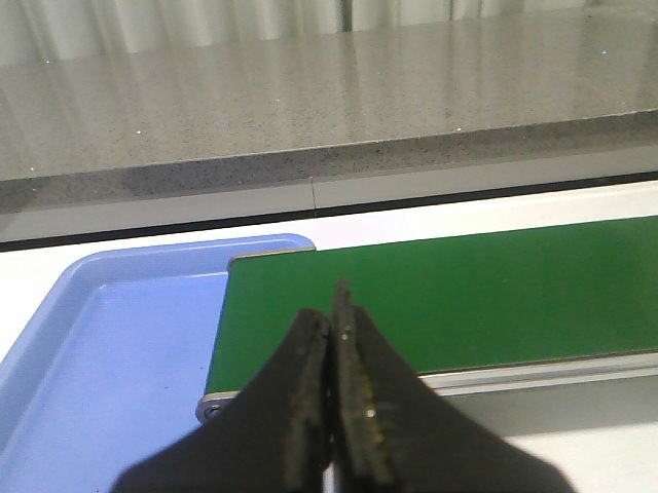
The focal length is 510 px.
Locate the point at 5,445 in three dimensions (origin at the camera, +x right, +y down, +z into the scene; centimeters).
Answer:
(-24.0, 16.3, 37.8)

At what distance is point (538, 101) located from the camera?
0.649 meters

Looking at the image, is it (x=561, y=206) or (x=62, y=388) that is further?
(x=561, y=206)

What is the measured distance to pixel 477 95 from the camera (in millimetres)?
690

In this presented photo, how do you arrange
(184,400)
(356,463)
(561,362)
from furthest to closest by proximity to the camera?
1. (184,400)
2. (561,362)
3. (356,463)

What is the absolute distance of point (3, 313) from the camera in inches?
20.75

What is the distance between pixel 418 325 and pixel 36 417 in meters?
0.308

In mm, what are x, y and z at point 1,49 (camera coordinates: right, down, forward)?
(-677, -364, 1054)

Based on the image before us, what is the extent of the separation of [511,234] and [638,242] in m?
0.098

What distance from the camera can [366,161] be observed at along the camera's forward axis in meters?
0.607

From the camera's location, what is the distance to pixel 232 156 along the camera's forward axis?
0.591 meters

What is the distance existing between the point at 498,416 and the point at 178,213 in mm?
431

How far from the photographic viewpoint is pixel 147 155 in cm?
61.1

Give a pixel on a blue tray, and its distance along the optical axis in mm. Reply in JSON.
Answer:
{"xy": [114, 350], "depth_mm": 463}

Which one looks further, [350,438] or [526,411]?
[526,411]

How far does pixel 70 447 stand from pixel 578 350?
365 mm

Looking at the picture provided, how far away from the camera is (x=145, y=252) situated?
544 mm

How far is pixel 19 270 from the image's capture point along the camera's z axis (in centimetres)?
59.5
